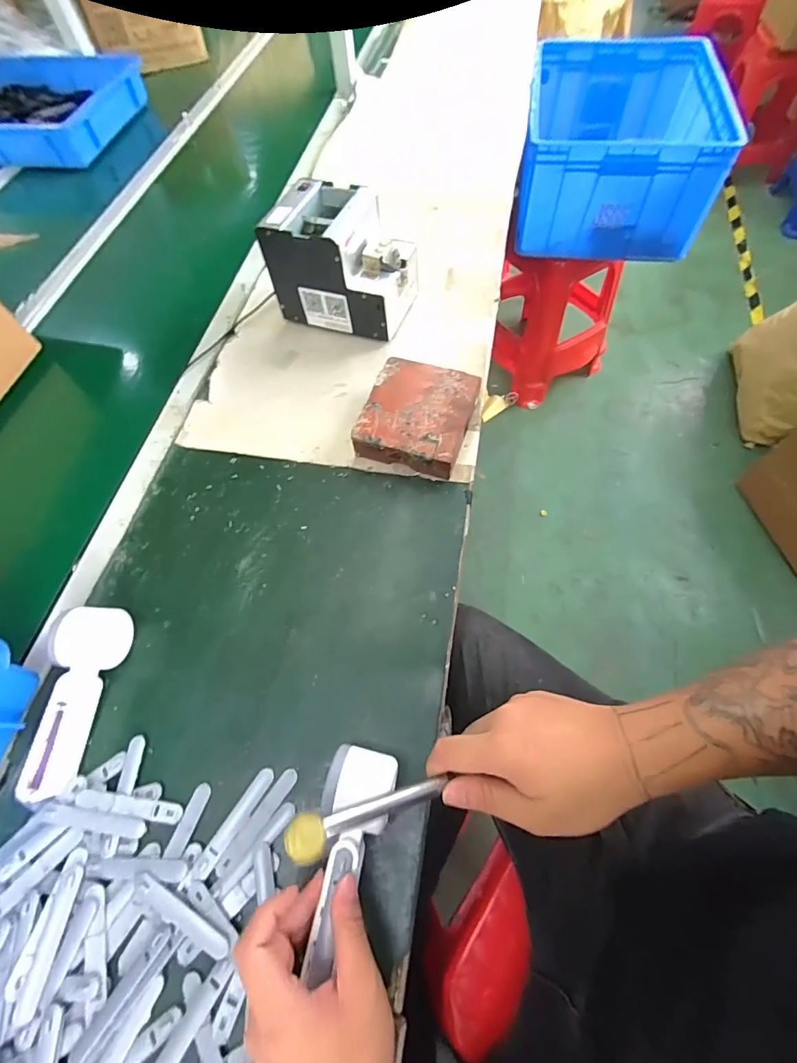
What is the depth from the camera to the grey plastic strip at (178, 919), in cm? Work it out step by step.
Opposite edges: (138, 887), (228, 956)
Physical span across the view ≈ 9.4 cm
Apparent span = sqrt((228 - 138)^2 + (956 - 887)^2) = 113 px
Focal length ≈ 450 px
Distance = focal length * physical span / apparent span = 450 * 9.4 / 113 = 37.4 cm
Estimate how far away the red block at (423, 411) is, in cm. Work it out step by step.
Opposite edges: (365, 402), (467, 430)
Physical span across the view ≈ 13.9 cm
Apparent span = sqrt((467 - 365)^2 + (430 - 402)^2) = 106 px
Distance = focal length * physical span / apparent span = 450 * 13.9 / 106 = 59.0 cm
